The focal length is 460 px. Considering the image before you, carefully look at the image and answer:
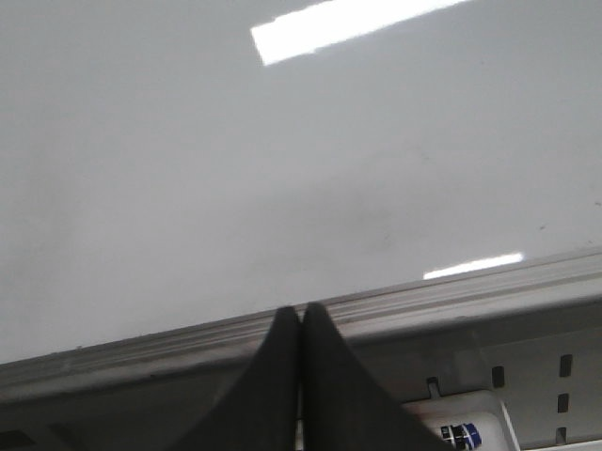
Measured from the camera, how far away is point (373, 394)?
0.246ft

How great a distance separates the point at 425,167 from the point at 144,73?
0.142m

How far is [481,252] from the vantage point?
0.194m

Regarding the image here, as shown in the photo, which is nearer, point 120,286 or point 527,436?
point 120,286

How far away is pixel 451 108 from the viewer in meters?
0.201

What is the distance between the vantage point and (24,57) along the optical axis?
24.0 centimetres

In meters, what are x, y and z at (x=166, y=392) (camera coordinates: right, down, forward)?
(-0.067, 0.087, 0.227)

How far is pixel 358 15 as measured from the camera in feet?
0.683

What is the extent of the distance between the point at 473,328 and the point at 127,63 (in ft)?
0.664

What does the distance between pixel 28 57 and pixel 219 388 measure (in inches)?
7.69

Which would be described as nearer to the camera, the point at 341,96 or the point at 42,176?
the point at 341,96

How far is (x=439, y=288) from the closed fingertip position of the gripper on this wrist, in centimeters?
9.5

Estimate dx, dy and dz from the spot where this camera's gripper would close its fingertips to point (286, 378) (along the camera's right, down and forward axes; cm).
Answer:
(-0.4, -0.4, -3.7)

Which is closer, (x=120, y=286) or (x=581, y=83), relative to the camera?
(x=581, y=83)

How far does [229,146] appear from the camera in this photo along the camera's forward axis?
21.8cm

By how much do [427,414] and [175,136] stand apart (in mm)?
247

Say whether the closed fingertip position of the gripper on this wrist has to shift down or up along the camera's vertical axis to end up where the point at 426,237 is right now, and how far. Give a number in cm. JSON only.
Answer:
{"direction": "up", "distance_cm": 2.2}

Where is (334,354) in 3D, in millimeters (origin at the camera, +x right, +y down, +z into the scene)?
(6, 26, 87)

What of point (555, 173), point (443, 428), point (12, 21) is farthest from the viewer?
point (443, 428)

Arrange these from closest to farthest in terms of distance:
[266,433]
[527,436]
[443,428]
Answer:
[266,433], [443,428], [527,436]

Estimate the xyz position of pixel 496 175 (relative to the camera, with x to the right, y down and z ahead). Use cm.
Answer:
(8.1, -1.7, 19.6)

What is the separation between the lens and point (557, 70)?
19.4 cm

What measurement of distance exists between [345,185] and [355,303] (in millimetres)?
52

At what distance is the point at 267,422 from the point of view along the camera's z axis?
0.220ft

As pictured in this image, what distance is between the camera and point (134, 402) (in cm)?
23.6

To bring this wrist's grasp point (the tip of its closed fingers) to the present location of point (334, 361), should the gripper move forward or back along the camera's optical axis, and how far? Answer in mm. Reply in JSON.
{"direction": "back", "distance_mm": 32}

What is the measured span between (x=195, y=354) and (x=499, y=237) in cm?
14.2
